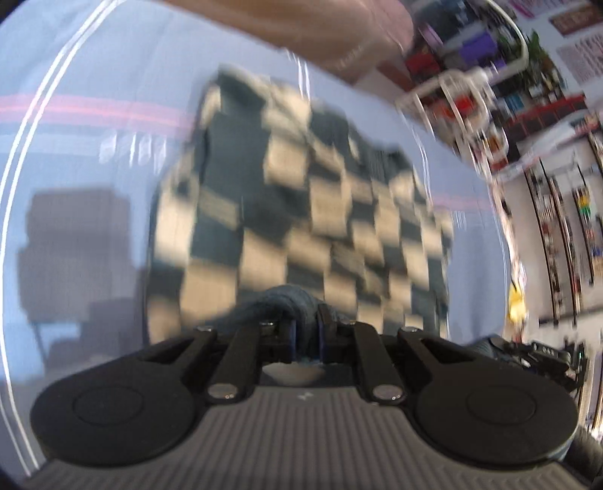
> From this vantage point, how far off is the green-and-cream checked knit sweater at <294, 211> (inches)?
About 10.8 in from the camera.
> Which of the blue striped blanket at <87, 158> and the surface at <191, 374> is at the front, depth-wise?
The surface at <191, 374> is in front.
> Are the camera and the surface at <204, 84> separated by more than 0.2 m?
Yes
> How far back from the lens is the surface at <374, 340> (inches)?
It's 3.4 in away.
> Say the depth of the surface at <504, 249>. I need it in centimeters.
61.3 cm.
